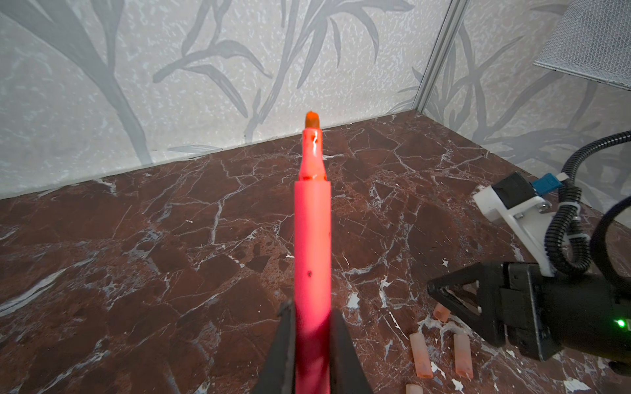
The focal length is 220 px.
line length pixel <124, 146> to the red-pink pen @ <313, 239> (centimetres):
48
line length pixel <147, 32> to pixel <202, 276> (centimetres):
35
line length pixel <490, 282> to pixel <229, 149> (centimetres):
46
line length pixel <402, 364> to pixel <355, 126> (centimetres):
50
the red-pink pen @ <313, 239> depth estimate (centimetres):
8
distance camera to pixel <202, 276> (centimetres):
28
